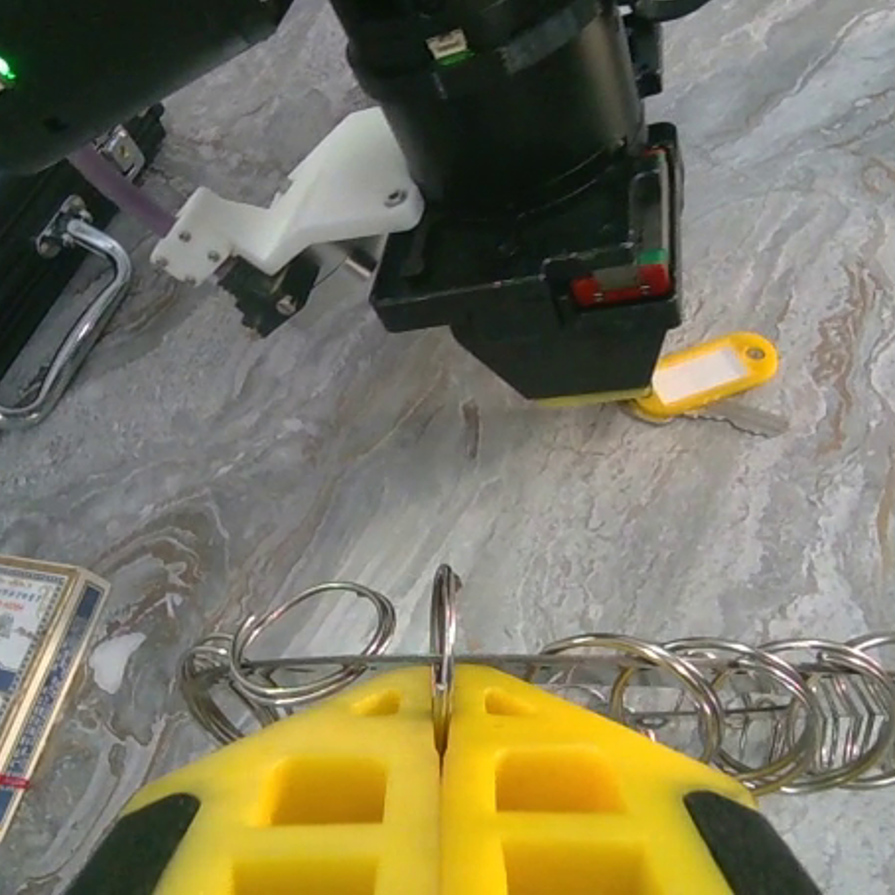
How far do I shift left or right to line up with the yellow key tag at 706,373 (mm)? 88 mm to the right.
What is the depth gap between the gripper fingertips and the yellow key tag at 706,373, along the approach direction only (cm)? 16.5 cm.
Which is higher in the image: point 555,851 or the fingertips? The fingertips.
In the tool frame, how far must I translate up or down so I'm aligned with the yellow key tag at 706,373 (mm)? 22 mm down.
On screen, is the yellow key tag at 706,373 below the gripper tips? No.
